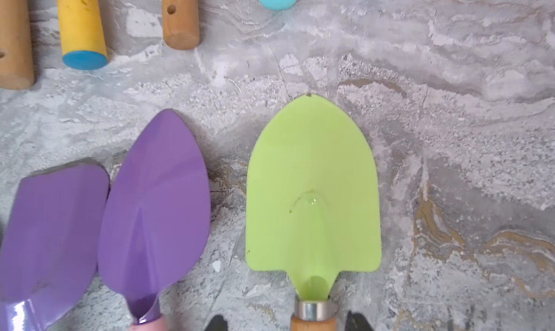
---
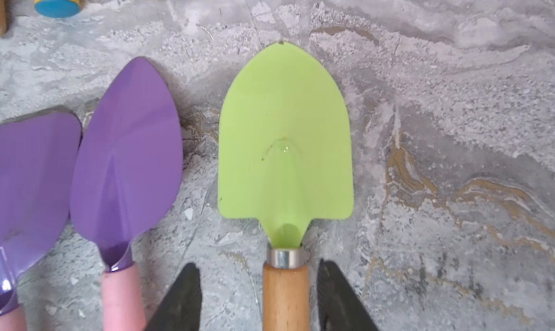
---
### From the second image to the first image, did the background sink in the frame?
Yes

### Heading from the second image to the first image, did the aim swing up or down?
Up

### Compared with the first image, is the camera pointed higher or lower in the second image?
Lower

